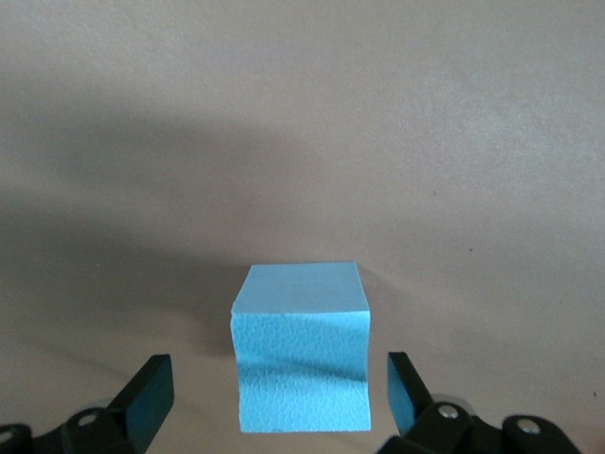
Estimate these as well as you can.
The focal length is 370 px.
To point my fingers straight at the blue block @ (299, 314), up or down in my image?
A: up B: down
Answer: A
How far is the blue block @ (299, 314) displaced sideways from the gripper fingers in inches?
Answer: 0.3in right
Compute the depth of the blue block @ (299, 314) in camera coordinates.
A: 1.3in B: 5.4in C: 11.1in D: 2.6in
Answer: B
